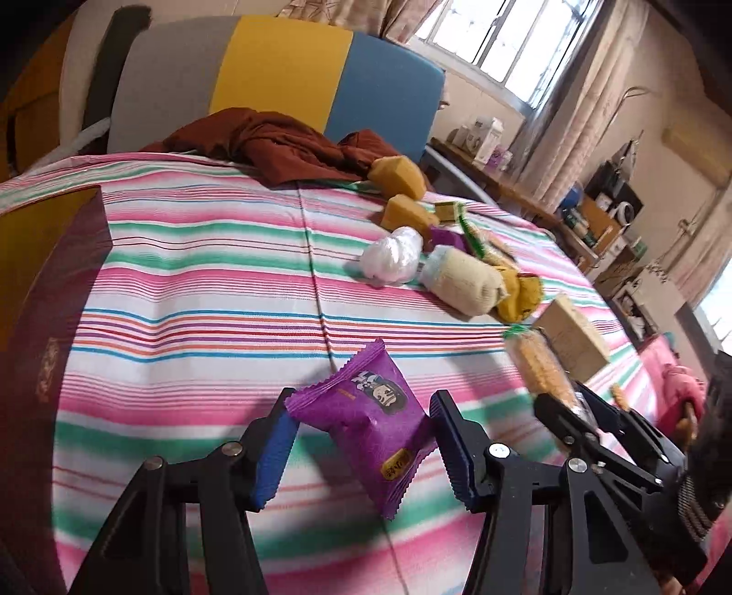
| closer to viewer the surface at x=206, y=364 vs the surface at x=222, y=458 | the surface at x=222, y=458 |
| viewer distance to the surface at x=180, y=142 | 0.287 m |
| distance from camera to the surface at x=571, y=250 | 1.546 m |
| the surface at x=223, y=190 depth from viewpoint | 0.253 m |
